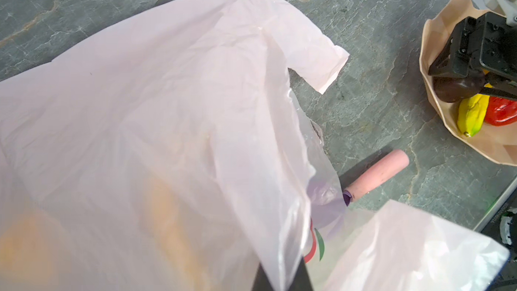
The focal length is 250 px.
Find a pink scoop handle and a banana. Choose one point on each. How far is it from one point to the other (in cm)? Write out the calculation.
Pink scoop handle: at (396, 160), depth ≈ 32.7 cm
Banana: at (472, 106), depth ≈ 33.9 cm
Offset in the image plane ≈ 12.9 cm
Depth offset = 33.9 - 32.7 = 1.2 cm
Straight-line distance = sqrt(offset in the image plane^2 + depth offset^2) = sqrt(12.9^2 + 1.2^2) = 13.0 cm
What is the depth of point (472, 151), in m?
0.383
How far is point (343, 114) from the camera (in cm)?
35.4
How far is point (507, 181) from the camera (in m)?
0.381
